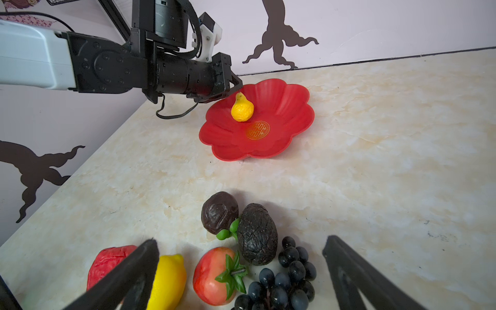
Input: Is the straight-line distance from the robot's fingertips to the yellow pear more than 20in?
(A) Yes
(B) No
Output: B
Input: Should the strawberry at column 215, row 276 go left or right, in this view, to end up in line with the gripper?
(A) right
(B) left
Output: A
Input: Down or up — which way should the gripper shift in the frame to retreat from the strawberry at column 215, row 276?
(A) down
(B) up
Output: B
Input: right or left: which way should the red flower-shaped fruit bowl at column 284, row 112 be moved, in this photo, to come into line with the gripper?
(A) right
(B) left
Output: B
Input: Imagine the robot picked up the yellow pear and placed it at the strawberry at column 215, row 276. Would it have moved the object closer to the camera or farther from the camera?
(A) farther
(B) closer
Output: B
Input: Which vertical direction in the image is the strawberry at column 215, row 276 from the red flower-shaped fruit bowl at column 284, row 112? Select up or down.
(A) down
(B) up
Output: A
Input: Against the red flower-shaped fruit bowl at column 284, row 112, is the strawberry at column 215, row 276 nearer to or farther from the camera? Select closer or farther.
(A) farther
(B) closer
Output: B
